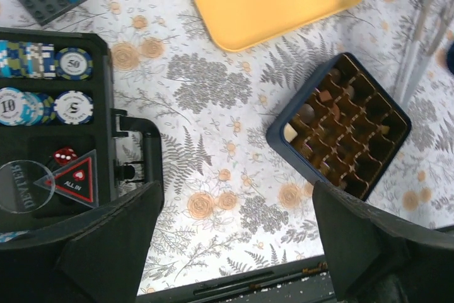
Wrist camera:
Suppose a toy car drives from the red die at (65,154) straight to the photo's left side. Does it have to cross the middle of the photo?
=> no
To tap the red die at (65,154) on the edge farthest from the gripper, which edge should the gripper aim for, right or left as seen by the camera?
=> left
